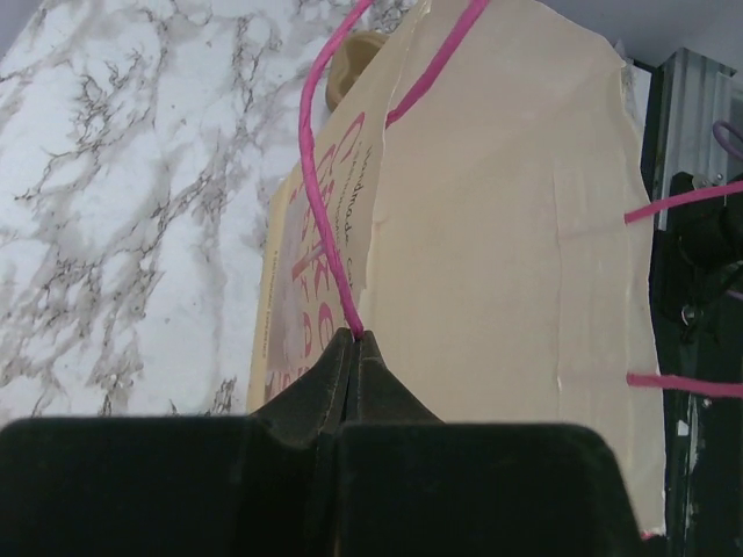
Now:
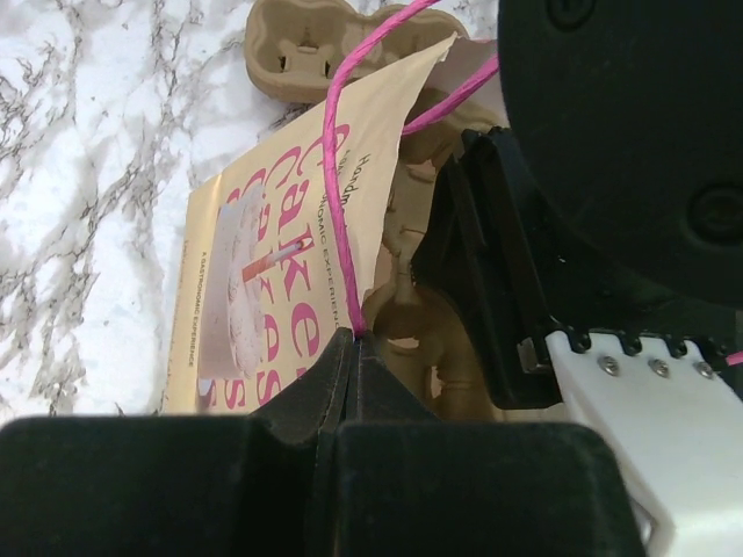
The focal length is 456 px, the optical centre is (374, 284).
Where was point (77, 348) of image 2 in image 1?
[136, 342]
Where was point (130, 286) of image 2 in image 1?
[193, 287]
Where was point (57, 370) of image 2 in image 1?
[115, 362]
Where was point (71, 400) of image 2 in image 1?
[126, 393]
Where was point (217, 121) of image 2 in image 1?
[288, 141]
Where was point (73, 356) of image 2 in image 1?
[132, 350]
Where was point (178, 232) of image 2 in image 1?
[243, 241]
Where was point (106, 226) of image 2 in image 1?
[175, 228]
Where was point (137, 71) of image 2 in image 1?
[217, 86]
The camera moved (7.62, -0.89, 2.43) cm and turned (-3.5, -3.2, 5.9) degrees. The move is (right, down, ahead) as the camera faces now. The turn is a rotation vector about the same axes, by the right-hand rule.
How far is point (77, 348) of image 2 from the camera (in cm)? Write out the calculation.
Match in image 1: (136, 342)
Lens distortion: small
Without the rotation = (136, 342) rotated by (3.5, 3.2, -5.9) degrees = (175, 335)
Disparity in x = 175 - 77 = 98 px
Pixels from centre = 175 - 374 = -199 px
Depth = (focal length * move right - pixels from centre * move ahead) / disparity = (456 * 7.62 - (-199) * 2.43) / 98 = (3474.72 - (-483.57)) / 98 = 3958.29 / 98 = 40.4 cm
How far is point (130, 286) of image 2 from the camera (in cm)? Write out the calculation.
Match in image 1: (193, 287)
Lens distortion: small
Without the rotation = (193, 287) rotated by (3.5, 3.2, -5.9) degrees = (222, 276)
Disparity in x = 222 - 130 = 92 px
Pixels from centre = 222 - 374 = -152 px
Depth = (focal length * move right - pixels from centre * move ahead) / disparity = (456 * 7.62 - (-152) * 2.43) / 92 = (3474.72 - (-369.36)) / 92 = 3844.08 / 92 = 41.8 cm
